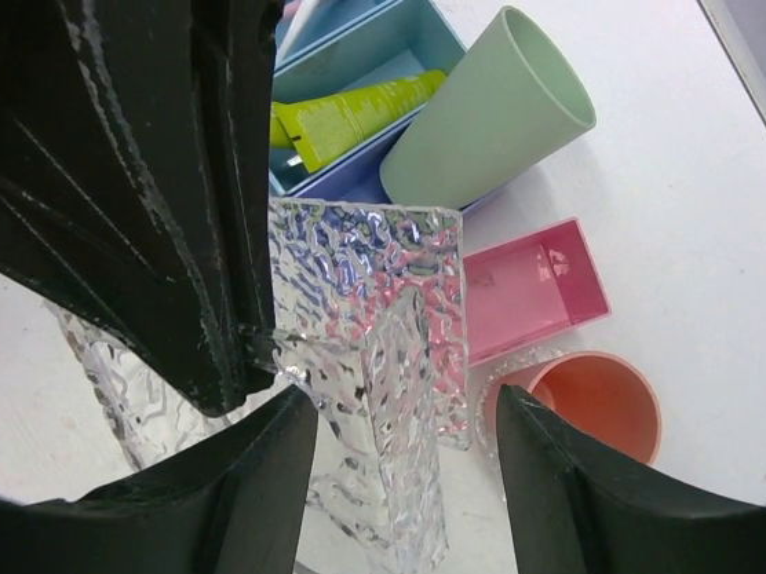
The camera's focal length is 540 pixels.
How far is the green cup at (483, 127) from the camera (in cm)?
32.7
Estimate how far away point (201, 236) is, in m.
0.096
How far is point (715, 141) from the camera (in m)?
0.478
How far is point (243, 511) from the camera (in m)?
0.086
